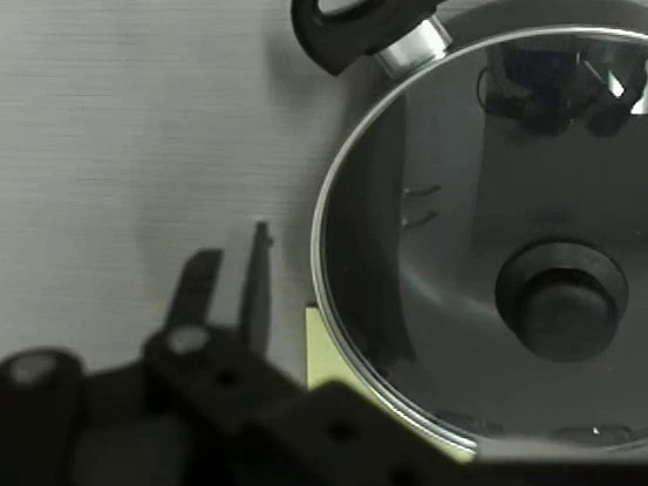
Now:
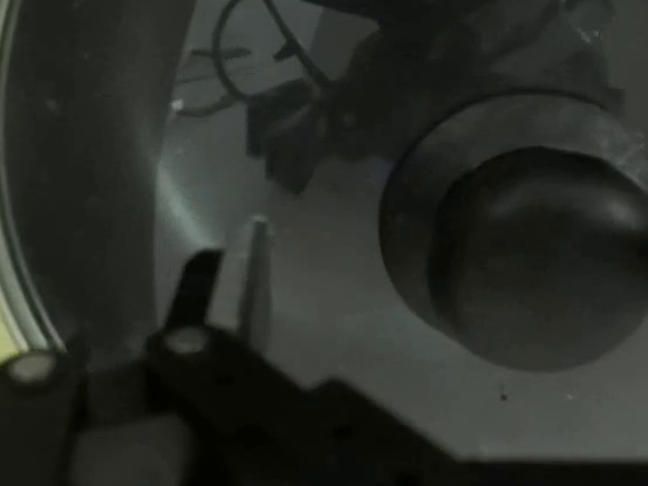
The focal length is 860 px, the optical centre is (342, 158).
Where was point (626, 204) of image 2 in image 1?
[598, 296]
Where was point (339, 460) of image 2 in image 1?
on the gripper
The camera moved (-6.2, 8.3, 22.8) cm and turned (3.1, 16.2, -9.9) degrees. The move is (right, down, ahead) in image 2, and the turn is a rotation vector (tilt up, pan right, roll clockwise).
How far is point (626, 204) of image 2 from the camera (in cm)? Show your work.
Match in image 1: (598, 296)
Lens distortion: small
Without the rotation = (598, 296) rotated by (-3.1, -16.2, 9.9) degrees = (320, 358)
Disparity in x = 320 - 626 = -306 px
Pixels from centre = 320 - 342 = -22 px
Depth = (focal length × move right - pixels from centre × move ahead) / disparity = (860 × (-6.2) - (-22) × 22.8) / (-306) = (-5332 - (-501.6)) / (-306) = -4830.4 / (-306) = 15.8 cm
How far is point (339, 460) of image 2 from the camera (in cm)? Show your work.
Match in image 1: it moves with the camera, so can't triangulate
Depth ≈ 8.8 cm
